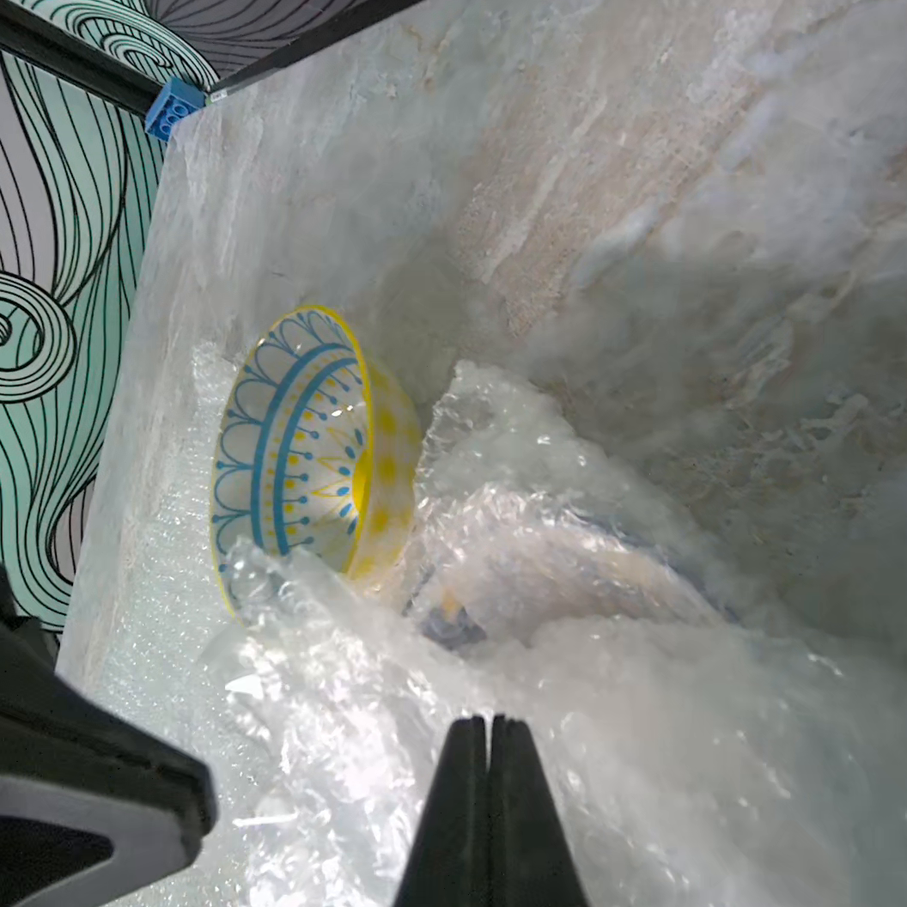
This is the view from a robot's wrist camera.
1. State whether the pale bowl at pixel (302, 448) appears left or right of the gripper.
Left
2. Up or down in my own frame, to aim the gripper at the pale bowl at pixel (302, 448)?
Down
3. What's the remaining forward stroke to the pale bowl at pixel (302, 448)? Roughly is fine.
18 centimetres
